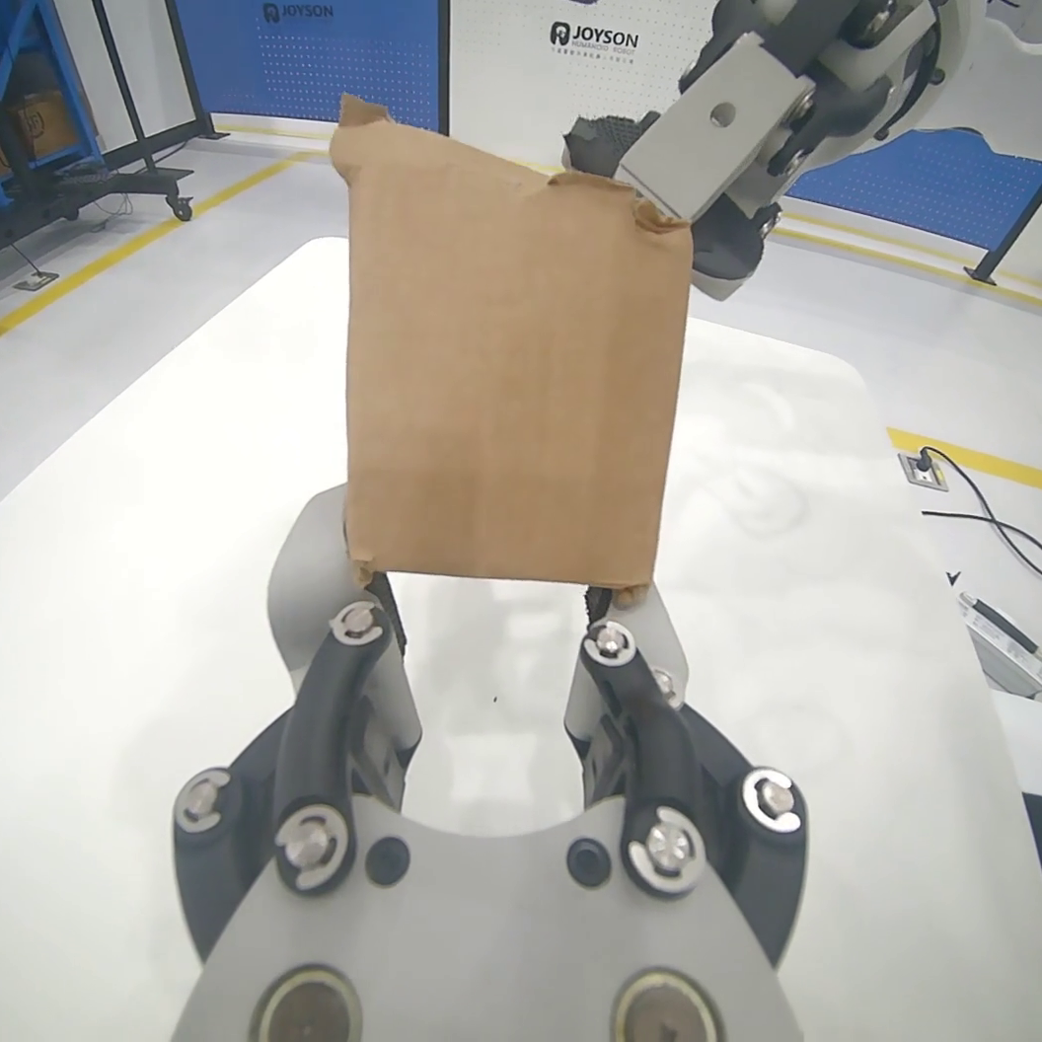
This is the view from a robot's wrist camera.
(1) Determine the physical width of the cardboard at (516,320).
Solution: 66 millimeters
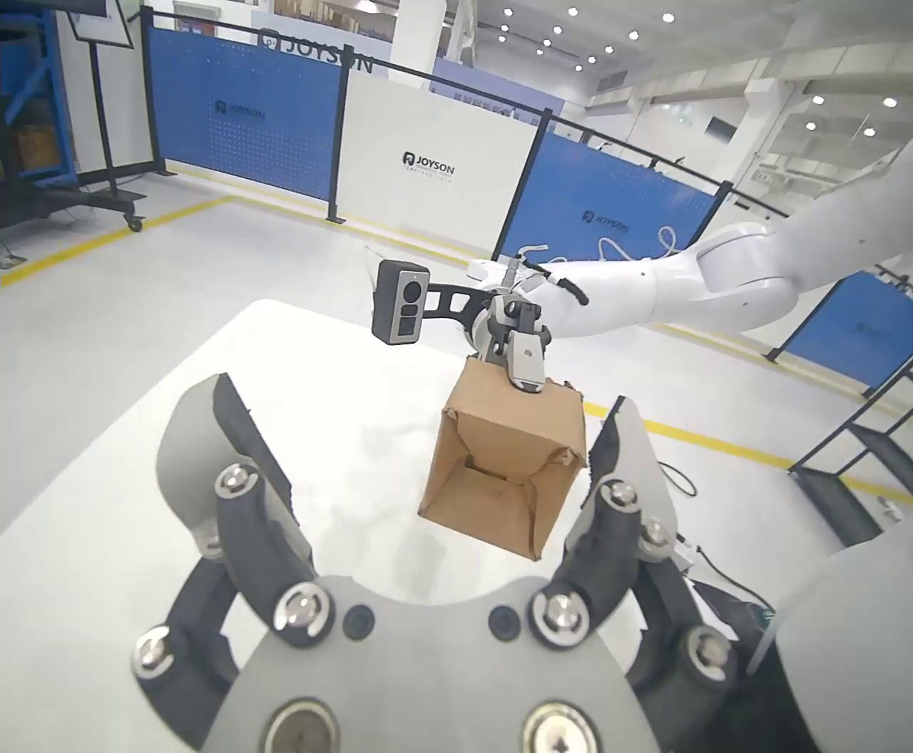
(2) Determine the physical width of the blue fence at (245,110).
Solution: 915 millimeters
